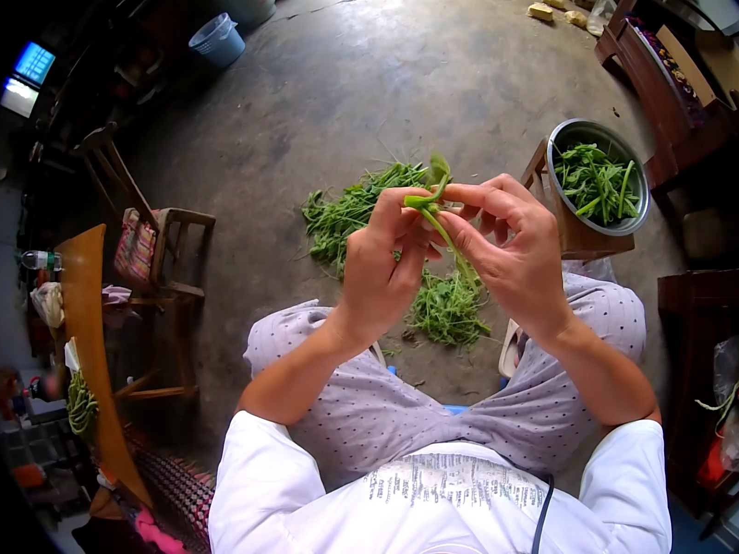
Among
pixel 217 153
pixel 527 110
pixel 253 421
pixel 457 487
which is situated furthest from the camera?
pixel 217 153

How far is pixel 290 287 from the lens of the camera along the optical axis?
3.099 ft

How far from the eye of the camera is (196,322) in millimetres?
1026

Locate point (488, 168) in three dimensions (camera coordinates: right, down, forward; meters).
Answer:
(0.359, -0.335, 0.775)

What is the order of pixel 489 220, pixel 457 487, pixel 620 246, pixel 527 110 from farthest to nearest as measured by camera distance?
pixel 527 110, pixel 620 246, pixel 457 487, pixel 489 220

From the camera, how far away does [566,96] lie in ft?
2.401

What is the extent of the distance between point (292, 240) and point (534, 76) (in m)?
1.127

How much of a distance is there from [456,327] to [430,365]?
13.8cm

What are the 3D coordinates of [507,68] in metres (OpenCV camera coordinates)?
(0.516, -0.828, 0.792)

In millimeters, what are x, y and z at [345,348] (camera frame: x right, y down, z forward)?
(-22, 62, 242)

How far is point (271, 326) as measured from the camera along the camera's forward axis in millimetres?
381

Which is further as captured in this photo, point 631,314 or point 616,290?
point 616,290

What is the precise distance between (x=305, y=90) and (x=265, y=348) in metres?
1.065

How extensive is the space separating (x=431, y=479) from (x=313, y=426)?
7.52 inches

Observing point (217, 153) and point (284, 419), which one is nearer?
point (284, 419)

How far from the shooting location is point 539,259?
16.1 centimetres

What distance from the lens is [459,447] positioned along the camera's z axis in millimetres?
379

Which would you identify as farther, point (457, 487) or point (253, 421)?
point (253, 421)

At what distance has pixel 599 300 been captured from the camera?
0.862 feet

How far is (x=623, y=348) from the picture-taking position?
0.222 m

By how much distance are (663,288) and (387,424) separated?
0.997 m

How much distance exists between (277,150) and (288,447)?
3.284ft

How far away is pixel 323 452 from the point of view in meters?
0.379
